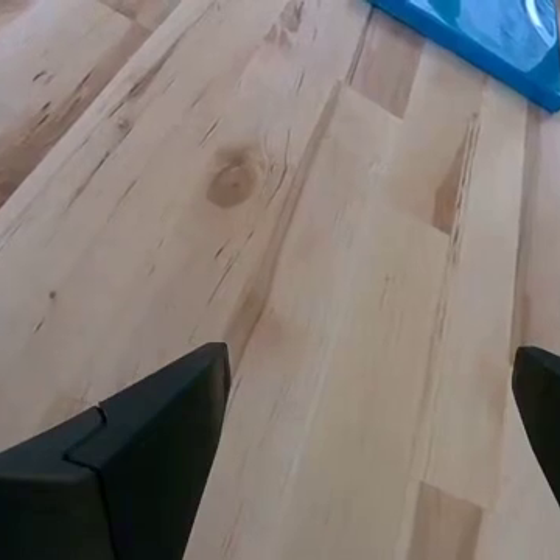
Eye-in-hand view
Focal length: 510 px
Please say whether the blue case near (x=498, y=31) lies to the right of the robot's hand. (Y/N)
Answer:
Y
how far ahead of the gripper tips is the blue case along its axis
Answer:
31.1 cm
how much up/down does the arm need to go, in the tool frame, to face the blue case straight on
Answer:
10.5 cm up
